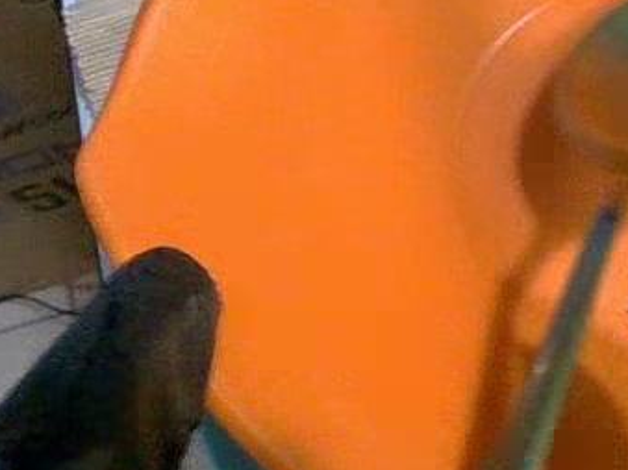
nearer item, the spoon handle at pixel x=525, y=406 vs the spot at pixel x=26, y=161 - The spoon handle at pixel x=525, y=406.
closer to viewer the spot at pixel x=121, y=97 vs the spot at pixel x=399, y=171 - The spot at pixel x=121, y=97.
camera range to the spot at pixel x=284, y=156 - 15cm.
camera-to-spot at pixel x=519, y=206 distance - 16cm.
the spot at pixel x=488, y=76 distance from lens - 17cm.
